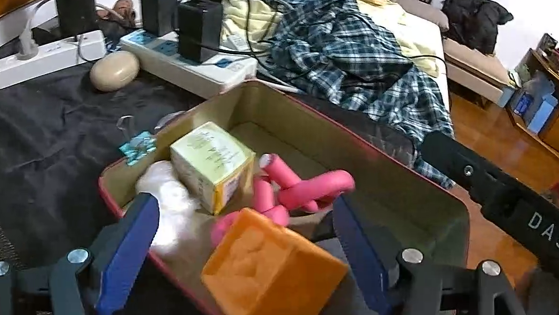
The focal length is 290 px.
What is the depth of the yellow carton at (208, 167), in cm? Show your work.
Physical size ≈ 5.5 cm
Edges: (186, 186), (241, 142)
Size in pixels = √((241 - 186)² + (186 - 142)²) = 70 px
Distance from the camera = focal length · physical size / size in pixels = 290 · 5.5 / 70 = 22.8 cm
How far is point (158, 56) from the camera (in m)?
0.347
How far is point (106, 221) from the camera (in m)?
0.212
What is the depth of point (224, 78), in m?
0.322
